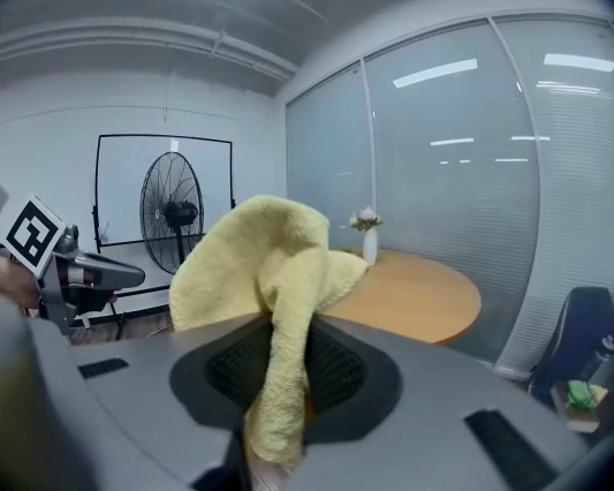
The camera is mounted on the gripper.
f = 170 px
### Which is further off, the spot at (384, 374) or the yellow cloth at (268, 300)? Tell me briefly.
The yellow cloth at (268, 300), it's more distant.

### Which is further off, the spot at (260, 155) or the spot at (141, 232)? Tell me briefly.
The spot at (260, 155), it's more distant.

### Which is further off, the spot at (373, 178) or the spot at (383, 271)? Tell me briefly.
The spot at (373, 178), it's more distant.

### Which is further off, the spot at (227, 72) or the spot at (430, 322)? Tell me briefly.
The spot at (227, 72), it's more distant.

